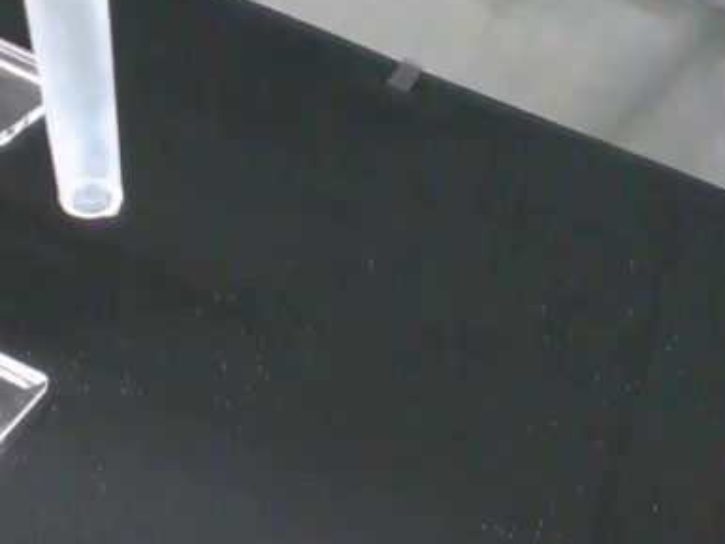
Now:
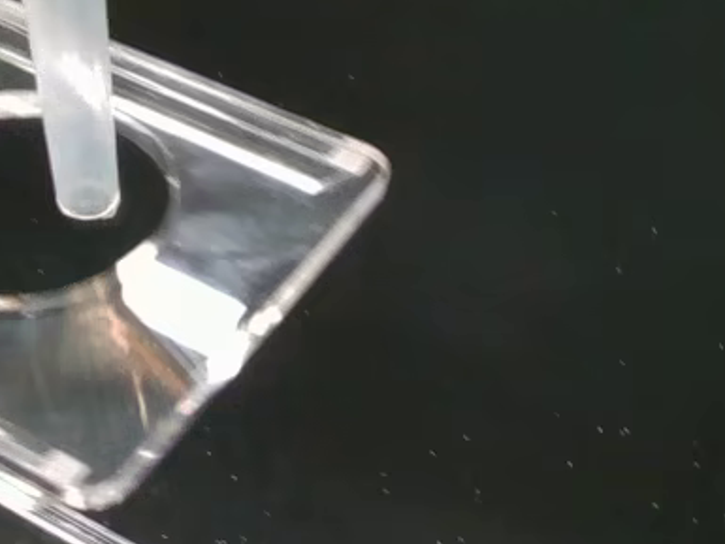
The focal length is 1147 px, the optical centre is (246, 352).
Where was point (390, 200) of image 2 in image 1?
hidden
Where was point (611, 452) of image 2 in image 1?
[222, 302]
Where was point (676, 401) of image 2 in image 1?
[262, 281]
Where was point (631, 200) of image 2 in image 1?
[254, 180]
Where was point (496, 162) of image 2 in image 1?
[176, 152]
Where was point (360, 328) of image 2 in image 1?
[85, 233]
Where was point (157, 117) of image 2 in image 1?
out of view
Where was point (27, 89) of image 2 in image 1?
out of view
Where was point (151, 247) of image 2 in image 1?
out of view
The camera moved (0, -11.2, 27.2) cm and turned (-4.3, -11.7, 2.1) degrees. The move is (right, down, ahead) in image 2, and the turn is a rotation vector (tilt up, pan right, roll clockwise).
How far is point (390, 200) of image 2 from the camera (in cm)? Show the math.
In image 1: hidden, so can't triangulate
Estimated depth ~ 45.2 cm
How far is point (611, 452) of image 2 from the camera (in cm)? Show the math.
In image 1: (222, 302)
Lens distortion: small
Corrected for the turn = (222, 302) rotated by (4.3, 11.7, -2.1) degrees = (456, 210)
Parallax in y = 210 - 452 = -242 px
Pixels from centre = 210 - 352 = -142 px
Depth = (focal length * move down - pixels from centre * move ahead) / parallax = (1147 * (-11.2) - (-142) * 27.2) / (-242) = (-12846.4 - (-3862.4)) / (-242) = -8984 / (-242) = 37.1 cm
